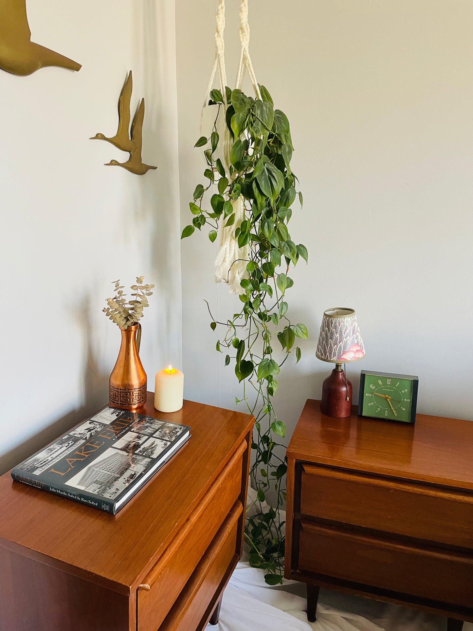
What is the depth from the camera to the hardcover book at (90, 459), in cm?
90.3
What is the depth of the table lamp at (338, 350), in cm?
135.2
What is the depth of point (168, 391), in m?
1.153
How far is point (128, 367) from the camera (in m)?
1.135
